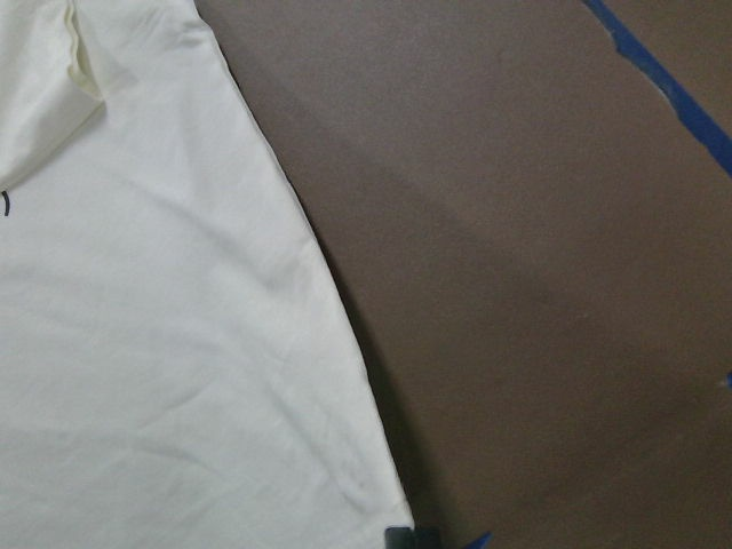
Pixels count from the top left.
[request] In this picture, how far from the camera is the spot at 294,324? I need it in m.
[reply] about 0.256 metres
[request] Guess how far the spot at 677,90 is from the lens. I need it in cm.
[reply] about 23.0 centimetres
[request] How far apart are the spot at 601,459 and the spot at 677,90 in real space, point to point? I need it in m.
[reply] about 0.163 metres
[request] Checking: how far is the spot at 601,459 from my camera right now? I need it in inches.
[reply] about 8.8 inches
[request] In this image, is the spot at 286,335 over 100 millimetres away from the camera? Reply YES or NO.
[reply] YES
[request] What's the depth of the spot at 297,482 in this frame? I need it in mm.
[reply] about 251 millimetres
